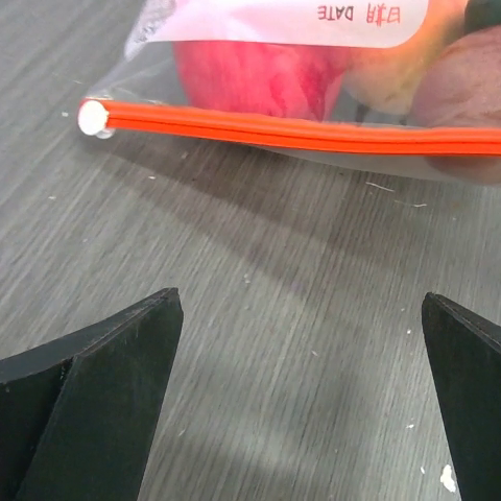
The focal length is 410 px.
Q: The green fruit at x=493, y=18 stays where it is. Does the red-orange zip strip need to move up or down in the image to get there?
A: up
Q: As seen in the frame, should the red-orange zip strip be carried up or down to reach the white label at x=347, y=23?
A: up
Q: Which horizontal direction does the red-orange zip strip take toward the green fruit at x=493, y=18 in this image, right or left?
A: right
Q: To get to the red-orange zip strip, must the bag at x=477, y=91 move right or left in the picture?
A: left
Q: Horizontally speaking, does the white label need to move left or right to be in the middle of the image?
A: left
